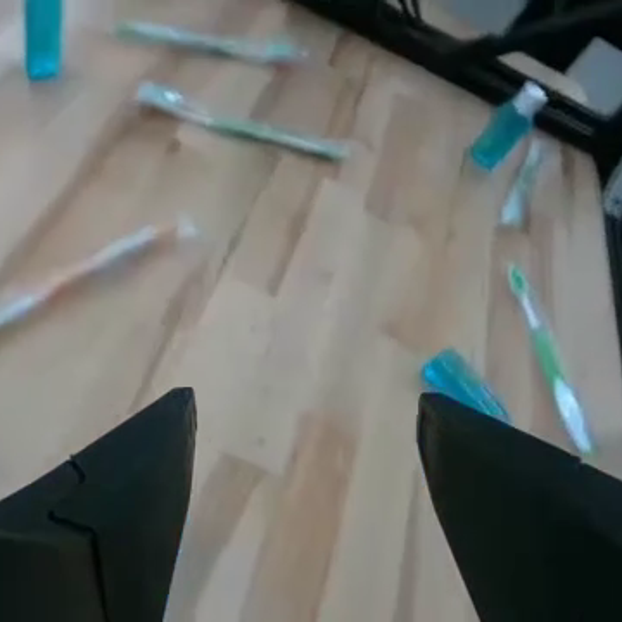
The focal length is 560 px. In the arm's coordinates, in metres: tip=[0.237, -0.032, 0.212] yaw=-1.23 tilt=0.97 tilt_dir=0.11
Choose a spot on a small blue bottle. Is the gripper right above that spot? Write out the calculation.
Small blue bottle: at (38, 66)
Where the gripper would land: (144, 577)
Gap right in the picture ≈ -0.123 m
Gap up in the picture ≈ 0.356 m
Picture right, in the arm's axes = (cos(yaw), sin(yaw)) = (cos(-1.23), sin(-1.23)) = (0.334, -0.942)
Picture up, in the arm's axes = (-sin(yaw), cos(yaw)) = (0.942, 0.334)
Move = gap right × picture right + gap up × picture up = -0.123 × (0.334, -0.942) + 0.356 × (0.942, 0.334) = (0.294, 0.235) m
Goal = tip + move = (0.237, -0.032) + (0.294, 0.235) = (0.531, 0.203) m
Distance to move = √(0.294² + 0.235²) = 0.376 m
Lined up (within 0.02 m)? 0.376 ≥ 0.02, so no
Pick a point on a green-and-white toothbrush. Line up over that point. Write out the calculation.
Green-and-white toothbrush: at (581, 437)
Where the gripper would land: (144, 577)
Gap right in the picture ≈ 0.298 m
Gap up in the picture ≈ 0.102 m
Picture right, in the arm's axes = (cos(yaw), sin(yaw)) = (cos(-1.23), sin(-1.23)) = (0.334, -0.942)
Picture up, in the arm's axes = (-sin(yaw), cos(yaw)) = (0.942, 0.334)
Move = gap right × picture right + gap up × picture up = 0.298 × (0.334, -0.942) + 0.102 × (0.942, 0.334) = (0.196, -0.247) m
Goal = tip + move = (0.237, -0.032) + (0.196, -0.247) = (0.433, -0.279) m
Distance to move = √(0.196² + (-0.247)²) = 0.315 m
Lined up already (within 0.02 m)? 0.315 ≥ 0.02, so no
